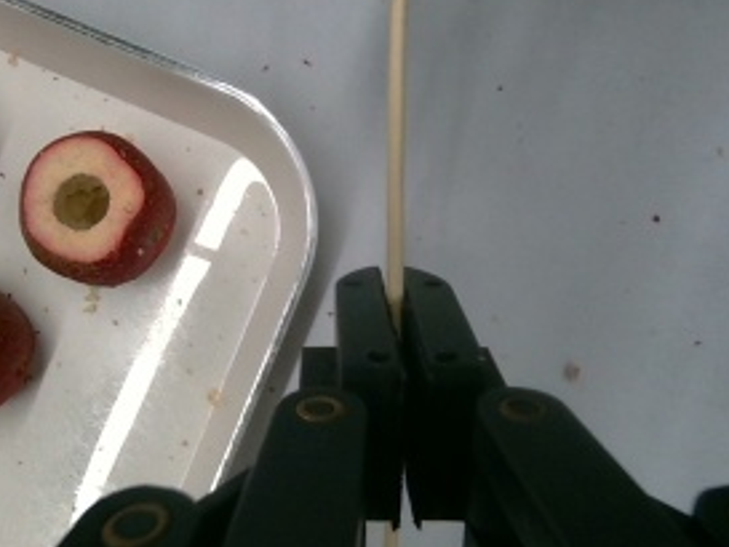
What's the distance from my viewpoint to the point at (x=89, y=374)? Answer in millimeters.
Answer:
127 millimeters
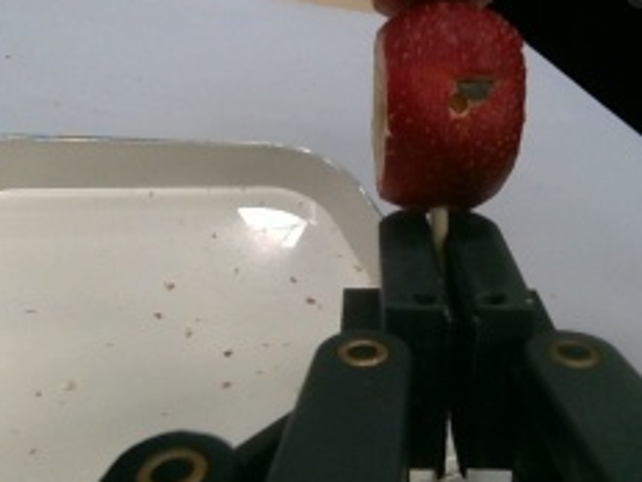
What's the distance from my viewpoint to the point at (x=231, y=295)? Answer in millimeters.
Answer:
201 millimeters
